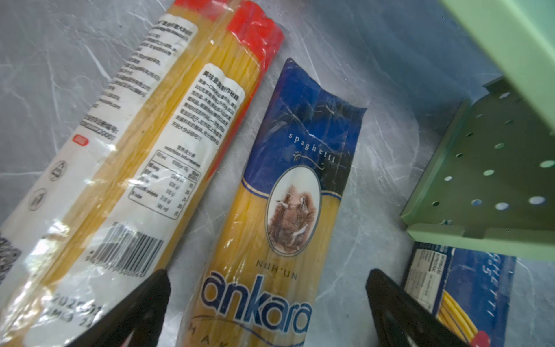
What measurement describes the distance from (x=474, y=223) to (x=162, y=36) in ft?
0.808

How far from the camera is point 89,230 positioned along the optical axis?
99 millimetres

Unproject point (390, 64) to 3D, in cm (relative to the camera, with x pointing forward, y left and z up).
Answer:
(21.5, -13.2, 10.7)

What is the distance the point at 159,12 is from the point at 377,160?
0.228m

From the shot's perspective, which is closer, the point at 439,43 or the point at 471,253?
the point at 471,253

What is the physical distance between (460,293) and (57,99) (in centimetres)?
31.1

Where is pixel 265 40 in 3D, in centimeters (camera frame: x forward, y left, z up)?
(15.0, 0.4, 9.2)

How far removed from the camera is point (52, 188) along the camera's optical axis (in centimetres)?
9.9

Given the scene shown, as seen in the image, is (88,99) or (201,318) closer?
(201,318)

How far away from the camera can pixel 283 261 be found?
12.0 cm

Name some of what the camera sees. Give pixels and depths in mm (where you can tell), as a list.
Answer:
- red-ended clear bag [135, 144]
- dark blue box [460, 288]: 141 mm
- yellow-and-blue bag [285, 210]: 127 mm

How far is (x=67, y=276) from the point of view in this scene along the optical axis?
0.093 metres

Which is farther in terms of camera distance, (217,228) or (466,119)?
(466,119)

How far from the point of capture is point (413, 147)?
0.662 feet

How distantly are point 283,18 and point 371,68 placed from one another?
10.3cm

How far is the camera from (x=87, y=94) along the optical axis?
0.138m

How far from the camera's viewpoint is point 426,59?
23.0cm

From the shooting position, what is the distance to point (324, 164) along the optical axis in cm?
14.1
